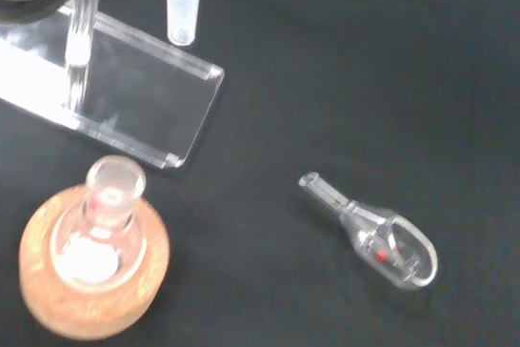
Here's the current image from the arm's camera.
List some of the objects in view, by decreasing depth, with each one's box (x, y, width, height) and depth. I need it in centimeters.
clear glass adapter: [299, 173, 139, 117]; 39.5 cm
clear glass flask: [50, 156, 97, 137]; 30.3 cm

